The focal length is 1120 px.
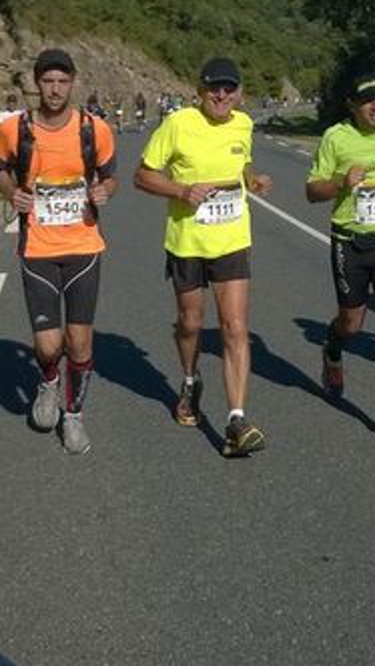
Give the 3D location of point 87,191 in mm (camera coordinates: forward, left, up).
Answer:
(6494, 575, 816)

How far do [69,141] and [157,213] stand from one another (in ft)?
46.9

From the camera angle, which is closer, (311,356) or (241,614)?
(241,614)

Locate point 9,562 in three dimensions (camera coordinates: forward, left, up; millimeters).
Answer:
(4781, 731, -943)

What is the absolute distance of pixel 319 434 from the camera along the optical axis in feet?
21.4

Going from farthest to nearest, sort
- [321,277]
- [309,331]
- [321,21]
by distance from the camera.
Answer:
[321,21], [321,277], [309,331]

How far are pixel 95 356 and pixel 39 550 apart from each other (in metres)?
3.83

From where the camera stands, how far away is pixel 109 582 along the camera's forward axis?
456 centimetres

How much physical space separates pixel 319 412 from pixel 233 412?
1.00m

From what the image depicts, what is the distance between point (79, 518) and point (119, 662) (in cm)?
144

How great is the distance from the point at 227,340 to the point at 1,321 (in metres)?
4.17

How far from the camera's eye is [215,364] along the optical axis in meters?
8.40

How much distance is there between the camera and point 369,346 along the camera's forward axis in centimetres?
892

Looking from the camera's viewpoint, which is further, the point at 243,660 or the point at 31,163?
the point at 31,163

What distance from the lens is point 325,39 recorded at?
2749 inches

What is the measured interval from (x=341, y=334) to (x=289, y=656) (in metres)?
3.40

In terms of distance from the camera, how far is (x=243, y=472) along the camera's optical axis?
5880mm

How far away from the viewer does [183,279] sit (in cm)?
653

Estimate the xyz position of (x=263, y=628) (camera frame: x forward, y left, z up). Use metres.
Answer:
(4.09, -0.28, -1.05)

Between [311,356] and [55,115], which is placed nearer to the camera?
[55,115]

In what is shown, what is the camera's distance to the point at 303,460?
6.04 metres

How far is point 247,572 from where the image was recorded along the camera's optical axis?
4.59 meters

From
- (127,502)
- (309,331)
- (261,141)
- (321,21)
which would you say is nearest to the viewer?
(127,502)
